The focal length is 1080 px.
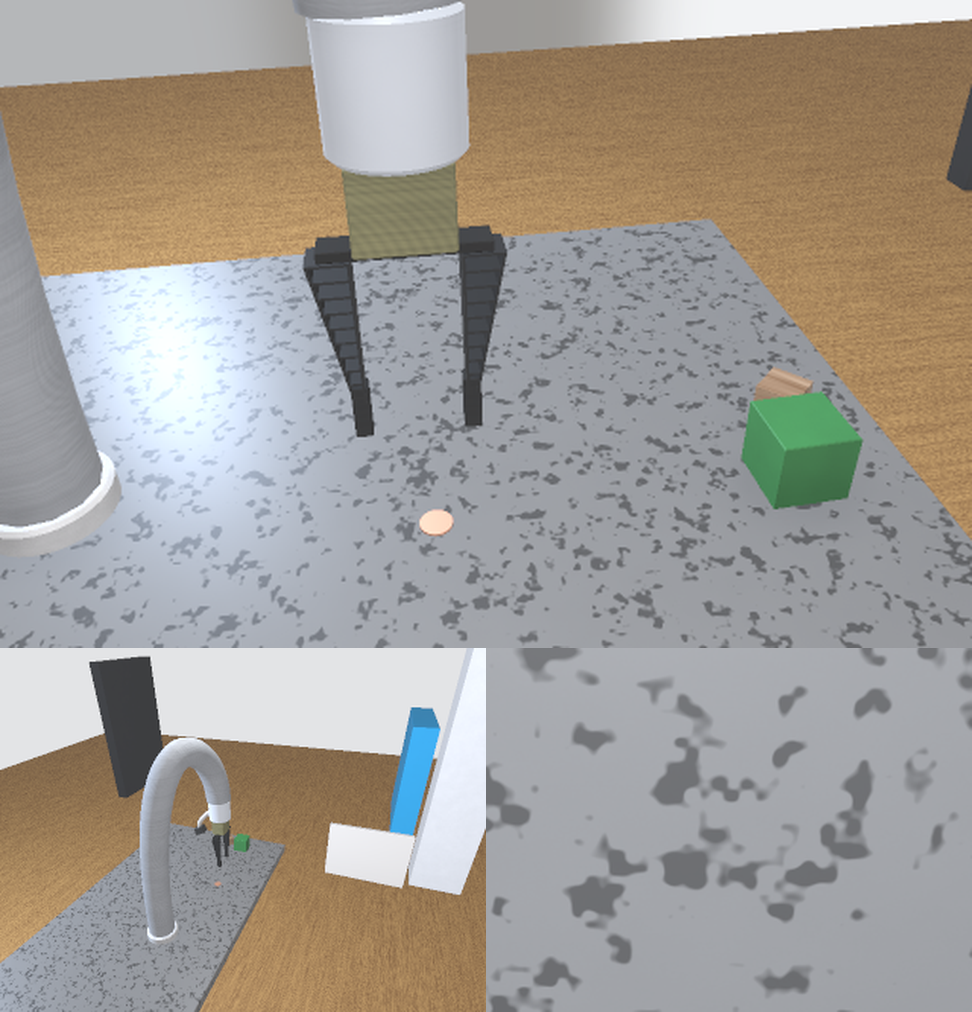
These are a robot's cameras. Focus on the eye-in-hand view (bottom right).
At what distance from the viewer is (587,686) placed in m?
0.208

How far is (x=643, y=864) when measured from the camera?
0.749 ft

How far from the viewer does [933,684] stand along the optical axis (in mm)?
214

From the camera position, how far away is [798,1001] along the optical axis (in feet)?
0.814

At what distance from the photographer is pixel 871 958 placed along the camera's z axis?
0.800ft

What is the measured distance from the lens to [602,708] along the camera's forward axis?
21.1 cm

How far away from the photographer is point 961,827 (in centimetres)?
23.0

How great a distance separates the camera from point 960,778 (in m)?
0.224
